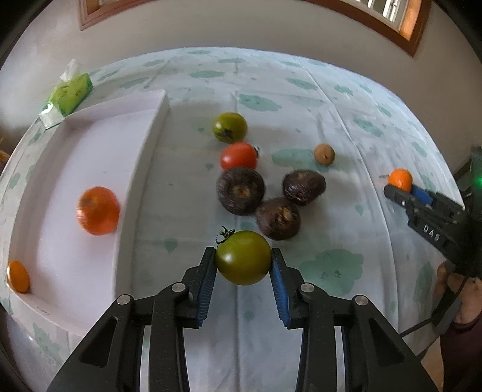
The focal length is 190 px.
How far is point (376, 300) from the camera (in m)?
0.13
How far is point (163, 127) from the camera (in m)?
0.21
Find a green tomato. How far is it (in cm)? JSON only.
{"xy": [243, 257], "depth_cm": 10.1}
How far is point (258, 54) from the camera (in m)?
0.37
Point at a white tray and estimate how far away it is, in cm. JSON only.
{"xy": [104, 144], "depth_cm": 18.4}
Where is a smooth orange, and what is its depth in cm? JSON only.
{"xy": [98, 207], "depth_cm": 11.3}
